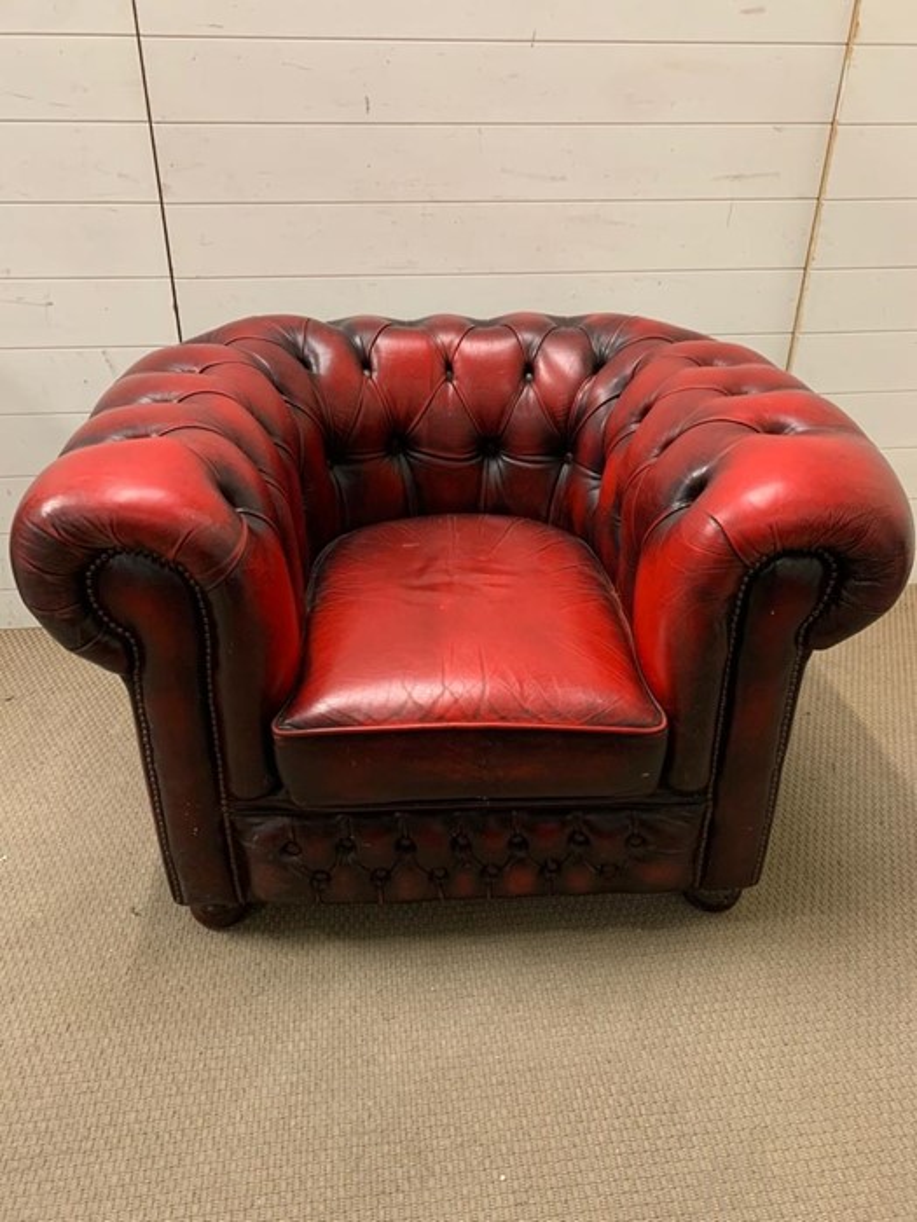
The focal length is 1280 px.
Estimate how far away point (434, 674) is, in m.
1.597
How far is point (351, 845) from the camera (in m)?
1.668
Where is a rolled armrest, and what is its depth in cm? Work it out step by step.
Location: (186, 529)
Endpoints: (151, 358), (234, 788)
Size in the image = √((234 − 151)² + (788 − 358)²) = 438 px
Real size ≈ 51.1 cm
Distance from the camera = focal length × real size / size in the image = 1280 × 51.1 / 438 = 149.3 cm
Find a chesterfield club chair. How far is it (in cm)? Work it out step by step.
Location: (460, 601)
Endpoints: (27, 601), (900, 587)
Size in the image = √((900 − 27)² + (601 − 587)²) = 873 px
Real size ≈ 111.5 cm
Distance from the camera = focal length × real size / size in the image = 1280 × 111.5 / 873 = 163.5 cm
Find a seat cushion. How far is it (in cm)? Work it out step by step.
Location: (467, 671)
Endpoints: (306, 664), (641, 678)
Size in the image = √((641 − 306)² + (678 − 664)²) = 335 px
Real size ≈ 42.1 cm
Distance from the camera = focal length × real size / size in the image = 1280 × 42.1 / 335 = 160.9 cm
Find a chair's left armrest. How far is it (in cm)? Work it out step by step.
Location: (741, 540)
Endpoints: (741, 348), (762, 774)
Size in the image = √((762 − 741)² + (774 − 348)²) = 427 px
Real size ≈ 51.4 cm
Distance from the camera = focal length × real size / size in the image = 1280 × 51.4 / 427 = 154.1 cm
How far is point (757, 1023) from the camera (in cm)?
165.9
